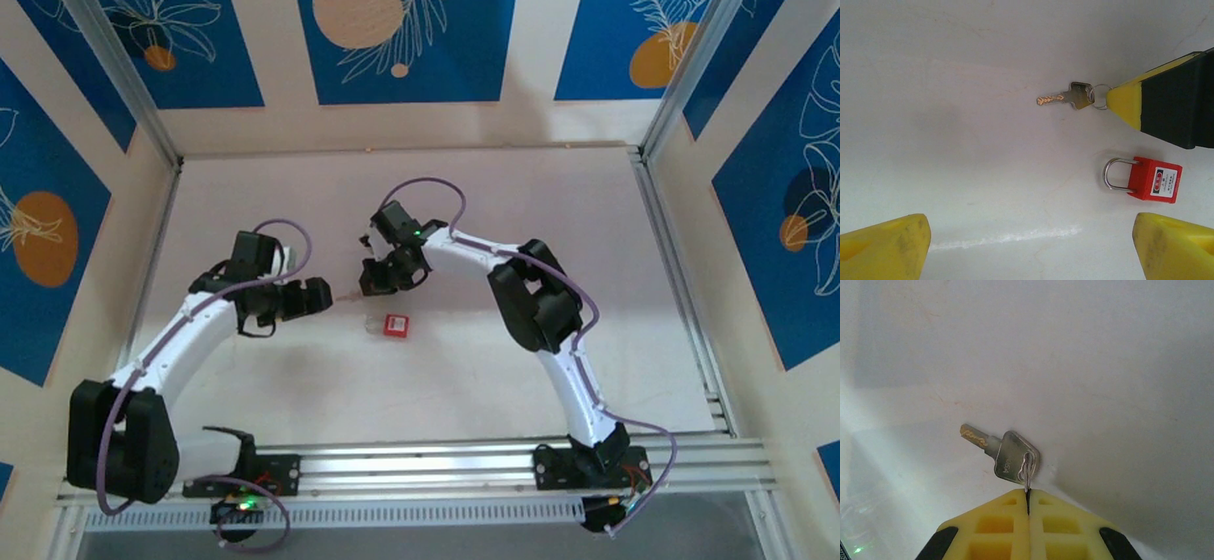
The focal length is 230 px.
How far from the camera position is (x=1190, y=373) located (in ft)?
0.221

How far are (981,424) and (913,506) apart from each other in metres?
0.111

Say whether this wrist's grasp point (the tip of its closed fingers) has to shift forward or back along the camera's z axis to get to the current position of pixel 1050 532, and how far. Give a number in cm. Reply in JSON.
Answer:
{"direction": "back", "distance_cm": 2.1}

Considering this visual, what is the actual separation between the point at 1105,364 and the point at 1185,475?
0.045 metres

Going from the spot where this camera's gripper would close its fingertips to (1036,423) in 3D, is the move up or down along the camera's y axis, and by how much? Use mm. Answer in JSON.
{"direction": "up", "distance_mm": 32}

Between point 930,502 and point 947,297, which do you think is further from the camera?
point 930,502

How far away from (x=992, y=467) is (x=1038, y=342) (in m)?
0.068

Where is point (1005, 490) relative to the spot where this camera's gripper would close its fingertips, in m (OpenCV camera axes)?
(-0.012, 0.003, 0.025)

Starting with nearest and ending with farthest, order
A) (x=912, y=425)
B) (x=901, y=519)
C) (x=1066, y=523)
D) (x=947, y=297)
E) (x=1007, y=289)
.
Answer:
(x=1066, y=523)
(x=1007, y=289)
(x=947, y=297)
(x=912, y=425)
(x=901, y=519)

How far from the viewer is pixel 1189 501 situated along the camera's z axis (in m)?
0.073

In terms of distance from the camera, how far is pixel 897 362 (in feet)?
0.521

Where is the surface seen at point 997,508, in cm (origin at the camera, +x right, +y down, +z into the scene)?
(-0.9, 2.9, 7.4)

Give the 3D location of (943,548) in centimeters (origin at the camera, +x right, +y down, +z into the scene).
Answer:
(-2.0, 3.1, 5.5)

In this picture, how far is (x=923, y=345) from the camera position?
0.139 meters

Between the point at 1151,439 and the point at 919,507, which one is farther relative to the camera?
the point at 919,507

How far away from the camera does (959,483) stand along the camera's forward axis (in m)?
0.141

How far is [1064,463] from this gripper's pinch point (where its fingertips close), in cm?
2.1

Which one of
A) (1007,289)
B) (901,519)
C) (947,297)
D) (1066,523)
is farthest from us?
(901,519)

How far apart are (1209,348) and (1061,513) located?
0.211 ft

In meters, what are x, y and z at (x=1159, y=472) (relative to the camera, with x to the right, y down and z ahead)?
(0.045, 0.018, 0.077)

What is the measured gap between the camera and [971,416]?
4.91 inches

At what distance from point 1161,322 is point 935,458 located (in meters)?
0.142

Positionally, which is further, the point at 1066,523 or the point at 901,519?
the point at 901,519

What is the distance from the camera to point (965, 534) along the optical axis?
0.199 ft

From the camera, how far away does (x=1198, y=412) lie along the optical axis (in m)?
0.068

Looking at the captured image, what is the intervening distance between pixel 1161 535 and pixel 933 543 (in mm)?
75

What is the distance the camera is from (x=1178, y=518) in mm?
76
